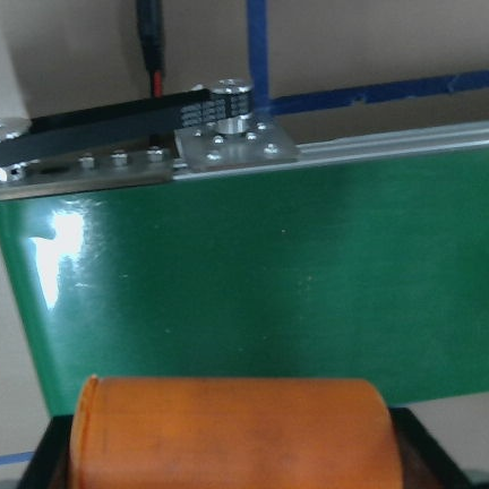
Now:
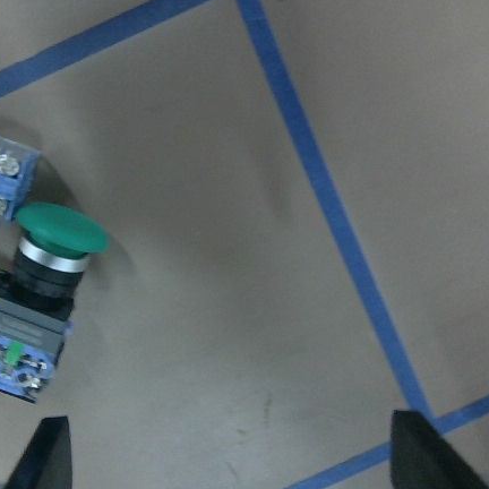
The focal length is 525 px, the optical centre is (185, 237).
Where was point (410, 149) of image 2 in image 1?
out of view
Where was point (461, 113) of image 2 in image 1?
out of view
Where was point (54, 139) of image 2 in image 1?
out of view
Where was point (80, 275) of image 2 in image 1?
out of view
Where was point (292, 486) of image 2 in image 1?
out of view
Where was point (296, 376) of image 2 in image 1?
out of view
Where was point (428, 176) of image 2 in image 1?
out of view
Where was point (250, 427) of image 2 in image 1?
out of view
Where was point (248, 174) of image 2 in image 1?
out of view
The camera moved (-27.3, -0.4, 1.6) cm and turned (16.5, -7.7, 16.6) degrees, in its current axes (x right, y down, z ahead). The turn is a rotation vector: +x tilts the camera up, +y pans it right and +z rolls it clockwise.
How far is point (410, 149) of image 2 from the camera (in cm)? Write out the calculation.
Match in image 1: out of view, so can't triangulate
Depth ≈ 24.3 cm
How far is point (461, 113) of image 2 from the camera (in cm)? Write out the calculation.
Match in image 1: out of view, so can't triangulate
Depth ≈ 24.2 cm
